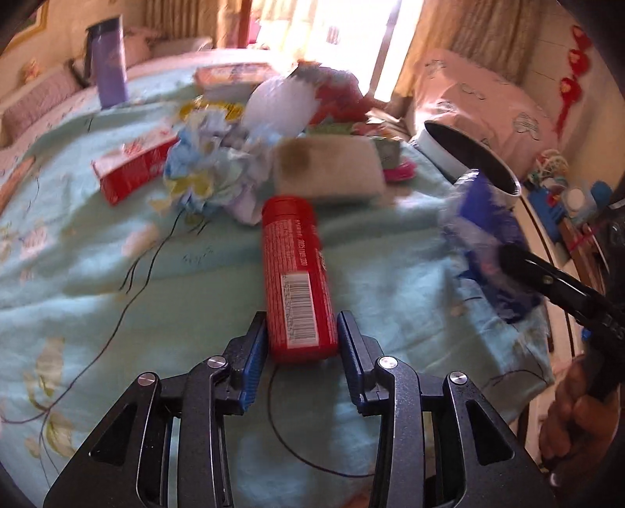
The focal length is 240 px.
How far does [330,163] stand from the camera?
157 millimetres

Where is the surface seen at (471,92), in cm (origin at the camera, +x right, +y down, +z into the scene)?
(103.1, -99.6, 91.8)

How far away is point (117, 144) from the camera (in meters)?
0.21

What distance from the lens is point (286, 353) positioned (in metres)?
0.10

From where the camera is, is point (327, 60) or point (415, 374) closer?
point (415, 374)

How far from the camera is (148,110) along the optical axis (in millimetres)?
267

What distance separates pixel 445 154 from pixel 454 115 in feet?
3.35

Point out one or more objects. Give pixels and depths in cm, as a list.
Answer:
- cloth (97, 273): 12.0 cm
- bin (473, 162): 35.7 cm
- red can (297, 273): 11.2 cm

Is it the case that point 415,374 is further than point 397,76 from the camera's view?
No

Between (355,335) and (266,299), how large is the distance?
44 mm

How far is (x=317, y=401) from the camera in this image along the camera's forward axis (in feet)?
0.34

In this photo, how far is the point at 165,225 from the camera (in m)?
0.15

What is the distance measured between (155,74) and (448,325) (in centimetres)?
80.2

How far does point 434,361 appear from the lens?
0.392ft

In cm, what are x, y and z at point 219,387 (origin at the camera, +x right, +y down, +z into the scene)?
(-2.7, 4.3, 6.8)

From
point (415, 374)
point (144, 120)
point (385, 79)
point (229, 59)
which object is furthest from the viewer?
point (385, 79)

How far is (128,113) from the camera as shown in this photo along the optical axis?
25.6 centimetres

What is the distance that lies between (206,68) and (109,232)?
0.42m
